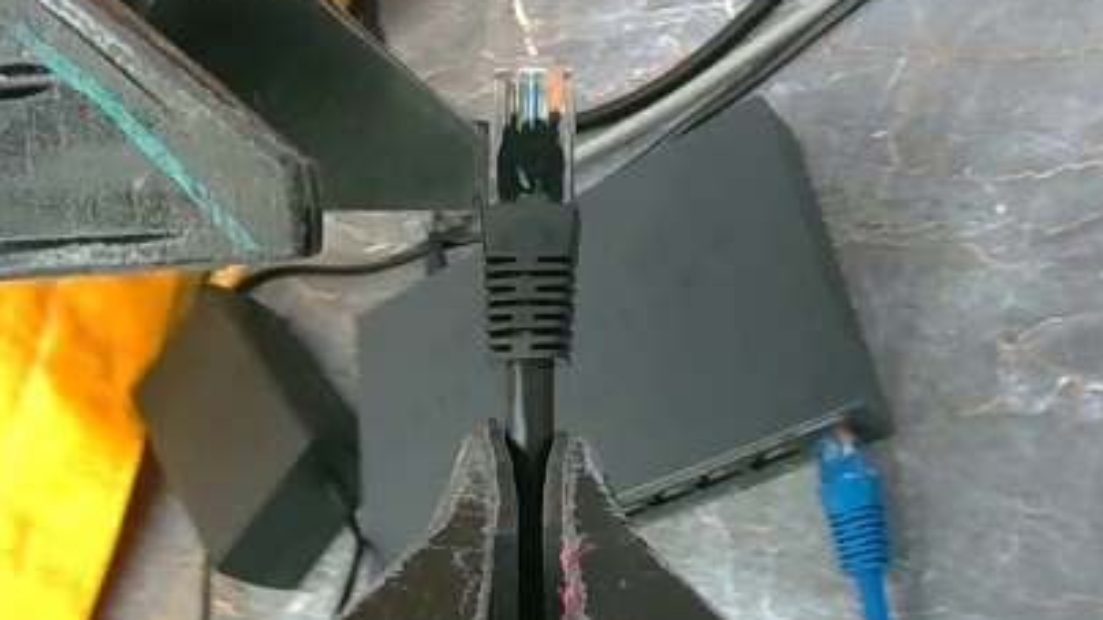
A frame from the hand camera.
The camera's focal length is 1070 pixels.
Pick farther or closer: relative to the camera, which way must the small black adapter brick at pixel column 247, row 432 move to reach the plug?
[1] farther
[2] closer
2

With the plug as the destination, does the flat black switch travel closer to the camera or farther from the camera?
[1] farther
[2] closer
2

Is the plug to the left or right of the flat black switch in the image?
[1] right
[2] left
2

